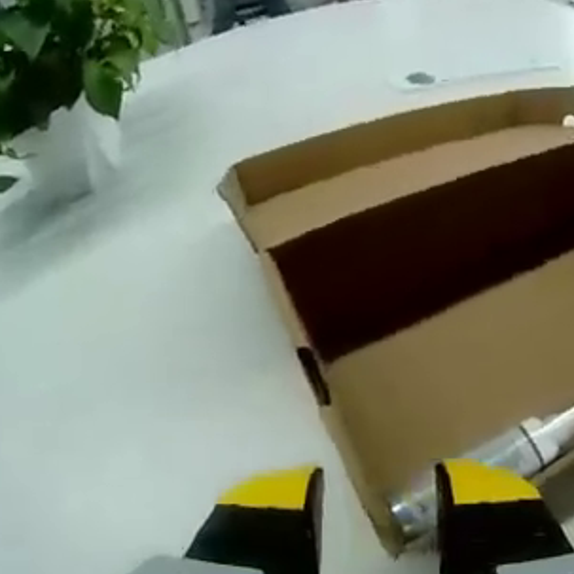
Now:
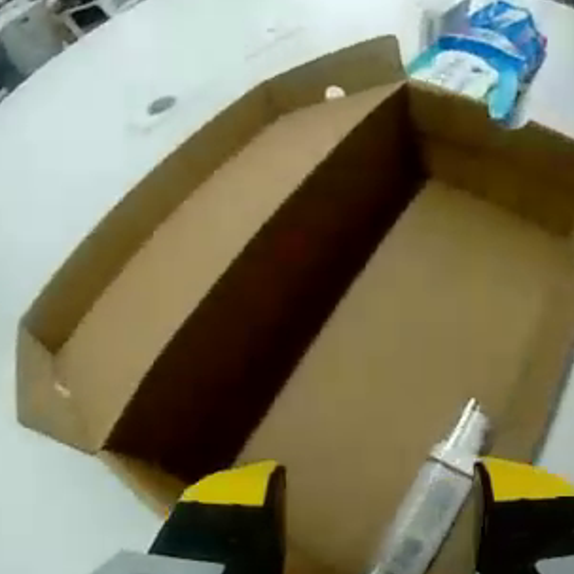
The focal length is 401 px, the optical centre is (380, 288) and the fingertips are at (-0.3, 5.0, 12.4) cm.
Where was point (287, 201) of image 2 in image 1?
[494, 167]
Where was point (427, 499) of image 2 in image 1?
[500, 460]
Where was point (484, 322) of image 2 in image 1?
out of view
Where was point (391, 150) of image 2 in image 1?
out of view
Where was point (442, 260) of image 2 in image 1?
out of view
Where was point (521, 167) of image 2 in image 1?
out of view
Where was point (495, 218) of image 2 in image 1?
out of view
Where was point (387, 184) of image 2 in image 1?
out of view
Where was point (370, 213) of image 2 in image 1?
[561, 226]
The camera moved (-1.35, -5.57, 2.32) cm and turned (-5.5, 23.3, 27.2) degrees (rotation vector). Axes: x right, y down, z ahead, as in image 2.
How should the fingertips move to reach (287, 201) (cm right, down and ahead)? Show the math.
In image 1: (494, 167)
Lens distortion: too large to triangulate
Depth by eye ≈ 19.9 cm
Right of the camera ≈ -4.8 cm
Down from the camera ≈ -4.4 cm
Offset = (right, down, depth) − fingertips = (-4.8, -4.4, 19.9) − (-0.3, 5.0, 12.4) = (-4.5, -9.4, 7.5) cm
Between the fingers? no
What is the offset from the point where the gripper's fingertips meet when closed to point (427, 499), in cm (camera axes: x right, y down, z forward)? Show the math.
In image 1: (500, 460)
Lens distortion: too large to triangulate
Depth by eye ≈ 17.8 cm
Right of the camera ≈ 2.3 cm
Down from the camera ≈ 10.5 cm
Offset = (right, down, depth) − fingertips = (2.3, 10.5, 17.8) − (-0.3, 5.0, 12.4) = (2.6, 5.5, 5.4) cm
Between the fingers? no
